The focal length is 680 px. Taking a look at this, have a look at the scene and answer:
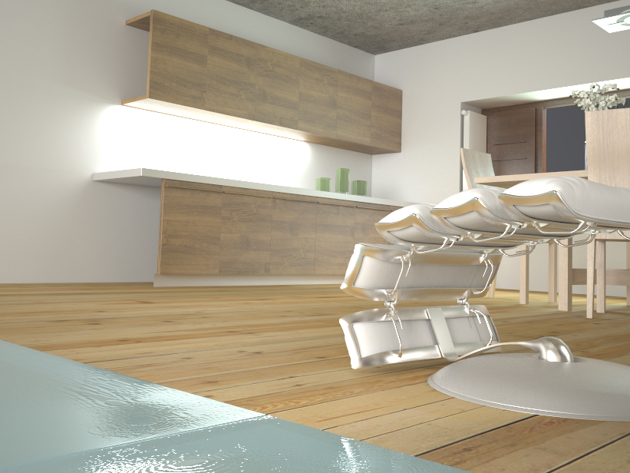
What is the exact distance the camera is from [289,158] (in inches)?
254

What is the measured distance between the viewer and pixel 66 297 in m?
3.50

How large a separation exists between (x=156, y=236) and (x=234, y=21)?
6.73 feet

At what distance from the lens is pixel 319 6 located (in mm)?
5941

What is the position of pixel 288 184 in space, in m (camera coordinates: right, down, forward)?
(-0.25, -0.49, 6.43)

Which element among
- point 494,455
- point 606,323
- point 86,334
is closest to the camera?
point 494,455

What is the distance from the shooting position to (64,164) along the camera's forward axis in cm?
479

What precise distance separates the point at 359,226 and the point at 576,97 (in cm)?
233

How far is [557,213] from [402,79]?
6.11 meters

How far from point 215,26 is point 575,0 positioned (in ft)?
9.99

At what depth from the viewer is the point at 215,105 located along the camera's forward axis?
17.4 ft

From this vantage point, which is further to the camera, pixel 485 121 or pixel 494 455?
pixel 485 121

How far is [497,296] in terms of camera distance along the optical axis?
5054mm

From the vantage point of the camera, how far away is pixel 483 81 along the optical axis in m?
6.47

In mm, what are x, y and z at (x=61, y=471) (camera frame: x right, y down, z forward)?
(-308, 285, 836)

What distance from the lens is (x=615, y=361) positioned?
194cm

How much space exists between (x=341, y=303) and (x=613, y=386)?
97.9 inches

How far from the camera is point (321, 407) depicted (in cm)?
123

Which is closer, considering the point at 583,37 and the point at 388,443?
the point at 388,443

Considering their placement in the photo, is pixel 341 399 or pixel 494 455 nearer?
pixel 494 455

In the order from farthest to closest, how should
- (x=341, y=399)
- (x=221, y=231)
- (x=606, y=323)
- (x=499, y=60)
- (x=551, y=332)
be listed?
(x=499, y=60), (x=221, y=231), (x=606, y=323), (x=551, y=332), (x=341, y=399)

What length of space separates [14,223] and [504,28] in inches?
181

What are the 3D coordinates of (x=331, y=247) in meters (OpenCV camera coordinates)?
(0.14, 0.09, 5.92)
